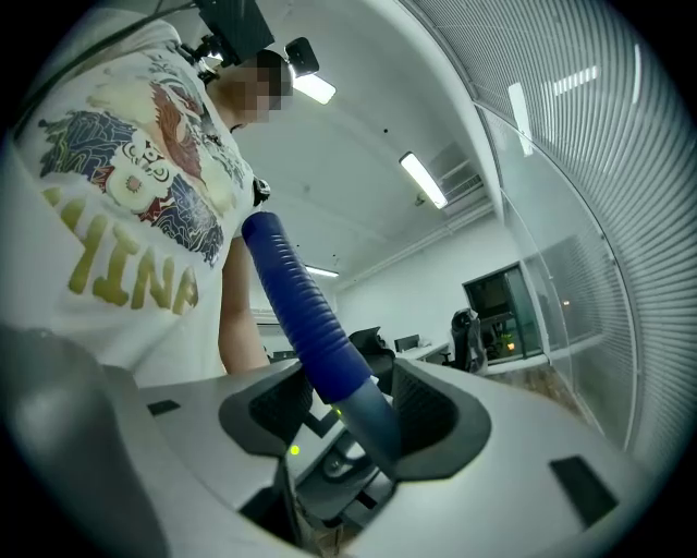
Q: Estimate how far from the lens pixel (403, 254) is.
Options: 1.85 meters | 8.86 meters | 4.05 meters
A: 4.05 meters
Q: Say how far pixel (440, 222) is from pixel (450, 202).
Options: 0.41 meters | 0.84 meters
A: 0.84 meters
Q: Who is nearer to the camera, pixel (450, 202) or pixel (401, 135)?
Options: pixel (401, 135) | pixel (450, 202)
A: pixel (401, 135)
